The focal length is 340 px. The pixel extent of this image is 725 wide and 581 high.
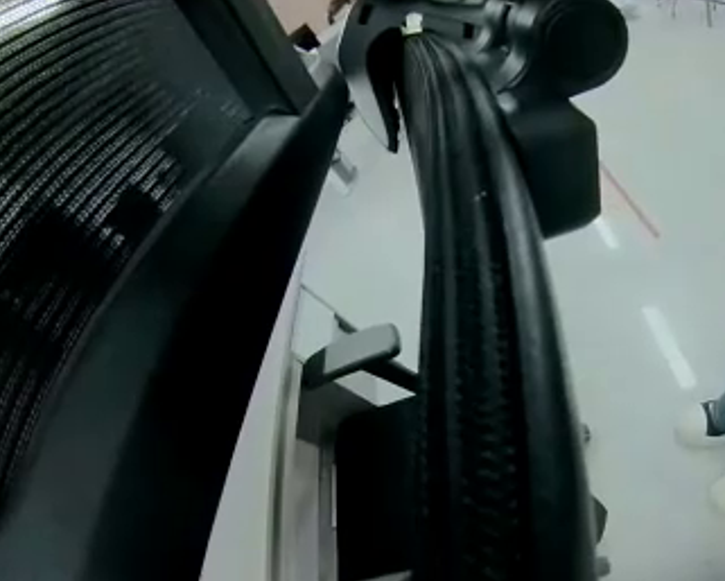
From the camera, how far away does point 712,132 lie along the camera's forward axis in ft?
4.12

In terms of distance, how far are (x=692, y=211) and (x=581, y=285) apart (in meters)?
0.62

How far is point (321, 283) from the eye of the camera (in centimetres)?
249.6

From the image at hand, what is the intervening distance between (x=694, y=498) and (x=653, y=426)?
0.25m

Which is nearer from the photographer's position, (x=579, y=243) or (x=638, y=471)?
(x=638, y=471)

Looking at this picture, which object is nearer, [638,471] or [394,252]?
[638,471]

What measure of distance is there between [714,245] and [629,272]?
373 mm

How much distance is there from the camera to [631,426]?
2.486ft

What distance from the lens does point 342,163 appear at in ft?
10.95

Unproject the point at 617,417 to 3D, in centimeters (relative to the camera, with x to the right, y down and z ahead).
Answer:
(78.0, 35.3, 80.4)

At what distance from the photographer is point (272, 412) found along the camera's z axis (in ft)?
2.19

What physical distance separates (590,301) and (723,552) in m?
0.98

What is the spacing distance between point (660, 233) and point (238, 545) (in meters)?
1.72

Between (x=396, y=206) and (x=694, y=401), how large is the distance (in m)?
2.17

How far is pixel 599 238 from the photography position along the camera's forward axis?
1.30m

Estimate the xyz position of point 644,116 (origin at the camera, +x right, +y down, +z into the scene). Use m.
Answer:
(1.565, -1.207, 1.648)

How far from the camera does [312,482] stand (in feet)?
3.21

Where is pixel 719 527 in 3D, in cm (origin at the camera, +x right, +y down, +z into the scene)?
(88.6, 54.3, 40.3)

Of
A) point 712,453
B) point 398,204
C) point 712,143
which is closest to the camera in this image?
point 712,453

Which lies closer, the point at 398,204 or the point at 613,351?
the point at 613,351

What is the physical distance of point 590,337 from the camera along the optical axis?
1043mm

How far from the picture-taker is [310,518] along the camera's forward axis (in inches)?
34.82

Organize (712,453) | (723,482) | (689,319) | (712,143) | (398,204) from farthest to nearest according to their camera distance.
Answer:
(398,204), (712,143), (689,319), (712,453), (723,482)
